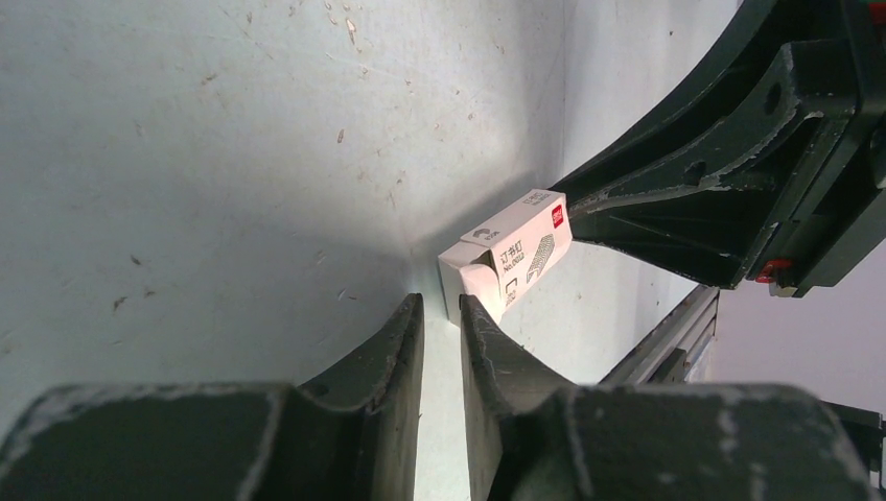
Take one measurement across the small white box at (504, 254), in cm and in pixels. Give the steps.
True span ≈ 3.1 cm
Opposite edges: (479, 225), (530, 285)
Span in pixels = √((530 - 479)² + (285 - 225)²) = 79 px
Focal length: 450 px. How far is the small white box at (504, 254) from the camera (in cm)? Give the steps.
Depth = focal length · true span / span in pixels = 450 · 3.1 / 79 = 17.7 cm
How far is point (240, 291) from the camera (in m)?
0.106
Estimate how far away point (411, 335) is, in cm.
11.0
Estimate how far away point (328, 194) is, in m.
0.122
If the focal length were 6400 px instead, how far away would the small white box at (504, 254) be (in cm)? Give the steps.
Depth = focal length · true span / span in pixels = 6400 · 3.1 / 79 = 251.1 cm
